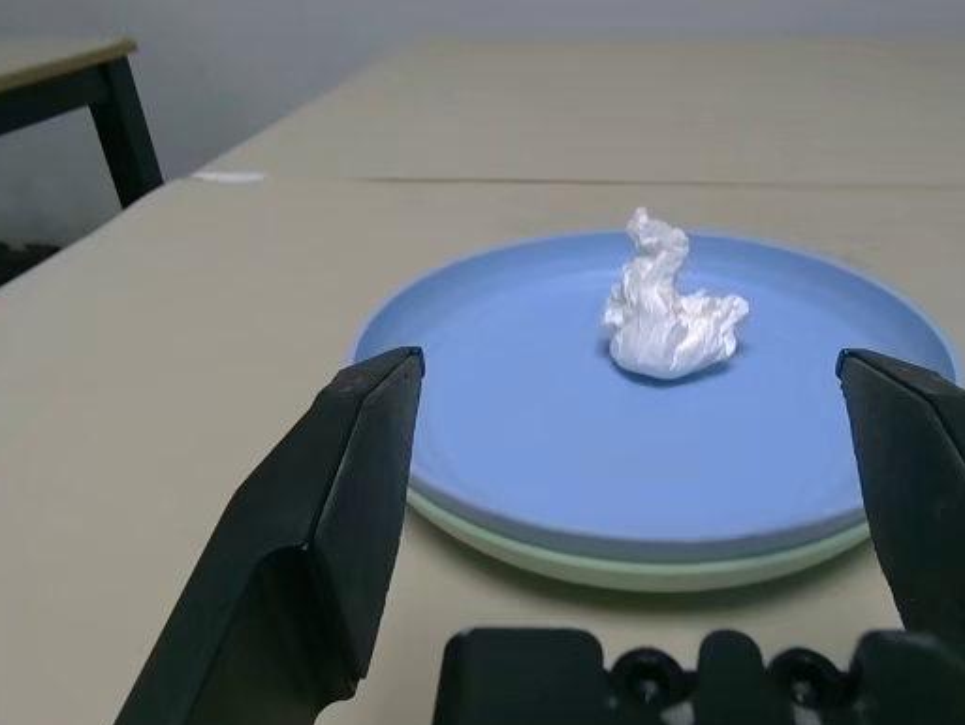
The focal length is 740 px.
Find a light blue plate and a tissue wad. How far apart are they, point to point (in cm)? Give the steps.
Light blue plate: pixel (525, 422), depth ≈ 24.5 cm
Tissue wad: pixel (672, 309), depth ≈ 25.8 cm
Difference in the image plane ≈ 6.3 cm
Depth difference = 25.8 - 24.5 = 1.3 cm
Total distance = √(difference in the image plane² + depth difference²) = √(6.3² + 1.3²) = 6.4 cm
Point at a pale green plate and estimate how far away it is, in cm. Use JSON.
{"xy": [636, 577], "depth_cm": 17.9}
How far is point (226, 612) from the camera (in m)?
0.068
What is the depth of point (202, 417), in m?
0.266
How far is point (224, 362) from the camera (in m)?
0.300
